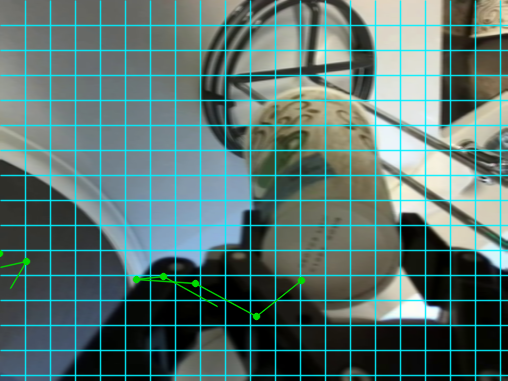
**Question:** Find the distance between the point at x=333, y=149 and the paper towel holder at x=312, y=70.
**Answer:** 177 mm

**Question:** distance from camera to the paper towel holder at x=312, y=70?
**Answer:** 332 mm

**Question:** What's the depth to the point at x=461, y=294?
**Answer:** 96 mm

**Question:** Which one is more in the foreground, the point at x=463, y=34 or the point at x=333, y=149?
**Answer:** the point at x=333, y=149

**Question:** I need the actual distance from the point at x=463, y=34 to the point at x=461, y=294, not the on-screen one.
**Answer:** 694 mm

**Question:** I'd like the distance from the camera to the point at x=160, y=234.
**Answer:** 378 mm

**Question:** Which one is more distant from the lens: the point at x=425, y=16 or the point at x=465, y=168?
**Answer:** the point at x=465, y=168

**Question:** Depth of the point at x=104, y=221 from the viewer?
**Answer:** 323 mm

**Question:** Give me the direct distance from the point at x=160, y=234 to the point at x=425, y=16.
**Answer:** 338 mm

